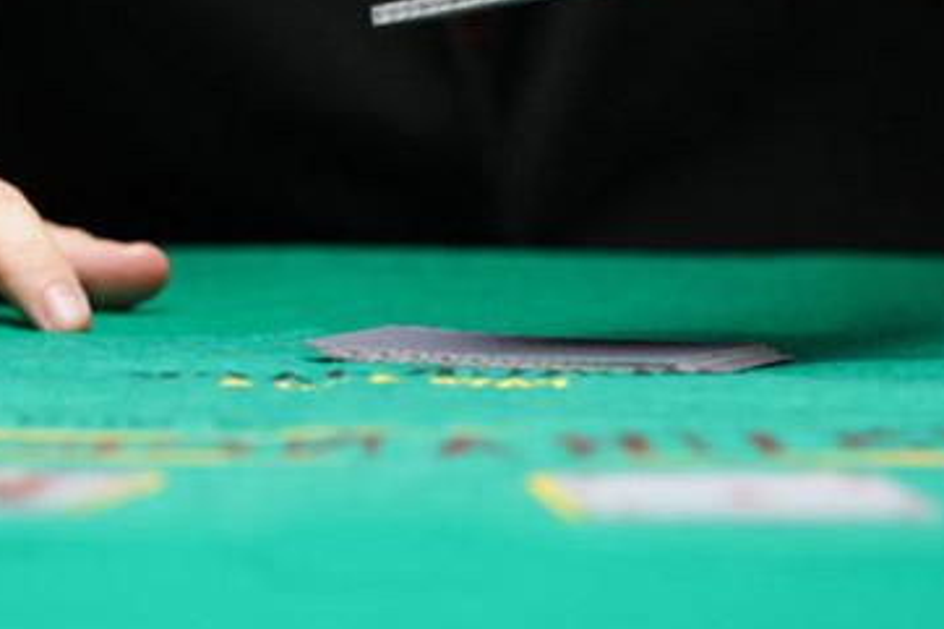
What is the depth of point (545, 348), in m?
2.498
